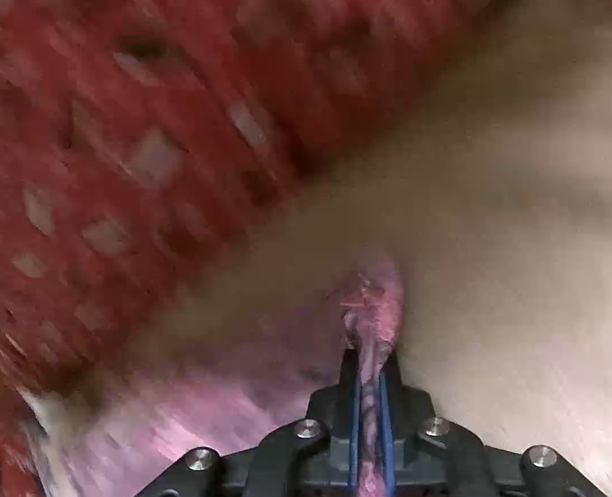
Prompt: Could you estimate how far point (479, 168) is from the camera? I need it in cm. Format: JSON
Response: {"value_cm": 11.4}

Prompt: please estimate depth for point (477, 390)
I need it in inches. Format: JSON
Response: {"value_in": 3.4}

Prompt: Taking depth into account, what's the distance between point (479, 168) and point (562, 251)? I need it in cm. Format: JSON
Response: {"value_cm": 4.6}

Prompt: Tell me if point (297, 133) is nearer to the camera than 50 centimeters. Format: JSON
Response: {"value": true}

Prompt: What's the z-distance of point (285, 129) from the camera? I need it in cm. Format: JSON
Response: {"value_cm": 20.5}

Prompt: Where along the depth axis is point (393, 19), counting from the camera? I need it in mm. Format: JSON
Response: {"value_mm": 151}

